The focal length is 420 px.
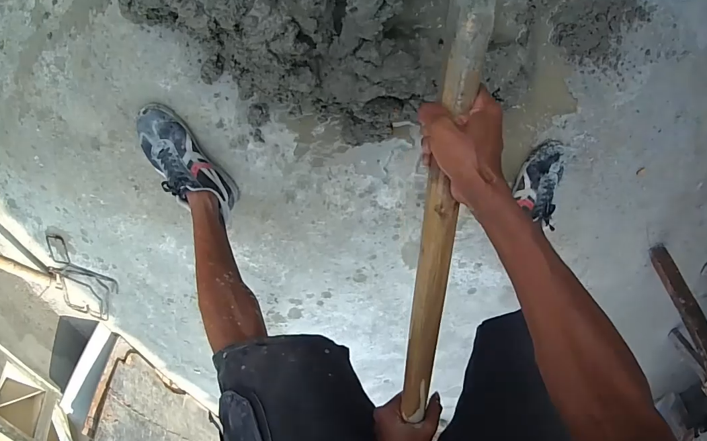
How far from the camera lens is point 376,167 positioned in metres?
0.837

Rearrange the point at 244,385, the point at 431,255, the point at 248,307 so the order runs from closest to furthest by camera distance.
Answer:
1. the point at 431,255
2. the point at 244,385
3. the point at 248,307

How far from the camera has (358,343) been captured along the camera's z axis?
1257 mm

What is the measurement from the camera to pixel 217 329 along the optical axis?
59.8 centimetres

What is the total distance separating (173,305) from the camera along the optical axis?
1054 mm

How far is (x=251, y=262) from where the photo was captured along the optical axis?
0.967 metres

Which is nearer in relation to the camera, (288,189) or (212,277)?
(212,277)

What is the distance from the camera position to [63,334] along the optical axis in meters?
1.041

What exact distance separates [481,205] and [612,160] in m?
0.754

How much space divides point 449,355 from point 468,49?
120.3 cm

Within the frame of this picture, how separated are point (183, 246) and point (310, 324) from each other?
424 millimetres

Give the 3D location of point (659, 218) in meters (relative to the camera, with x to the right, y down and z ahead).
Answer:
(0.968, -0.009, 1.053)

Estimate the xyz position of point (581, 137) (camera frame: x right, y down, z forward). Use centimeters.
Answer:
(51.5, -19.1, 82.3)

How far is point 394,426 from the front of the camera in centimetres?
48.8

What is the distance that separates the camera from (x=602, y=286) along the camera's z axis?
4.066 feet

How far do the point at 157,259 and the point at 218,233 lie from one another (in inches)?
12.90

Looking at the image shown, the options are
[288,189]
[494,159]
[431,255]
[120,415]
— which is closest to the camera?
[494,159]

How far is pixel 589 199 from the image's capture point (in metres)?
0.954

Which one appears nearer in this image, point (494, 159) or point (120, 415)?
point (494, 159)

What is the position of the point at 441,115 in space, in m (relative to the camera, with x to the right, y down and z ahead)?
(0.079, -0.096, 0.362)

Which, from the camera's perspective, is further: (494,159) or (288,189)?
(288,189)

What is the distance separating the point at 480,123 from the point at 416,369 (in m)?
0.300

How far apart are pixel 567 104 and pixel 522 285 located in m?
0.598
